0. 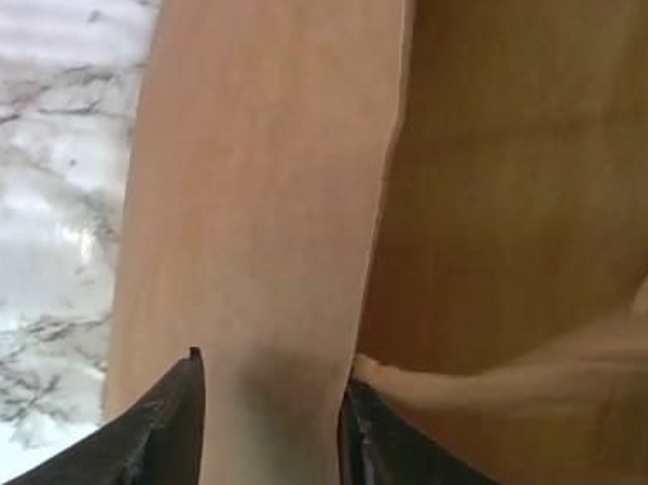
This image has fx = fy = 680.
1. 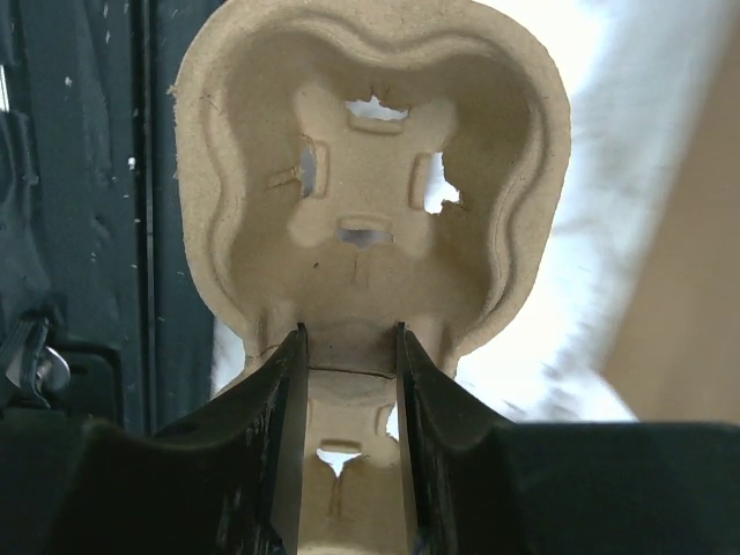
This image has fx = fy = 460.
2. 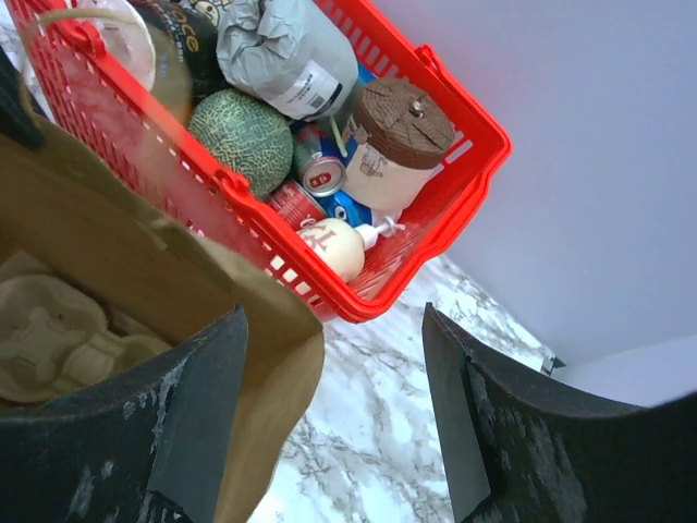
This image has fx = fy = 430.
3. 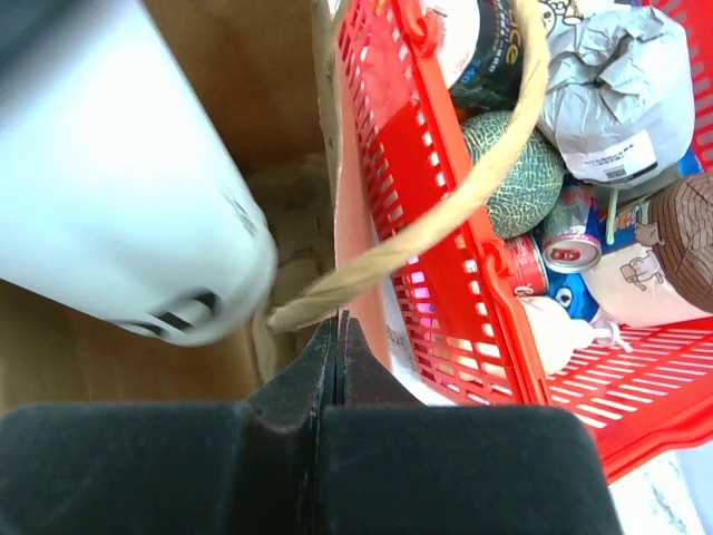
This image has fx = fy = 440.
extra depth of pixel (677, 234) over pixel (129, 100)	249 millimetres
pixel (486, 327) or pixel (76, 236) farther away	Pixel (486, 327)
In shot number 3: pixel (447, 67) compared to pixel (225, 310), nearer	Pixel (225, 310)
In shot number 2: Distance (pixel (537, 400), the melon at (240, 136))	415 millimetres
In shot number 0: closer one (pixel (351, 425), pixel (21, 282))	Pixel (351, 425)
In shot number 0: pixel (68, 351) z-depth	381 millimetres
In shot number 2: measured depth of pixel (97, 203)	242 millimetres
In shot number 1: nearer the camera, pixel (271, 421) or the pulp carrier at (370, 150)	Pixel (271, 421)
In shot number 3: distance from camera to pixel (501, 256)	250 millimetres
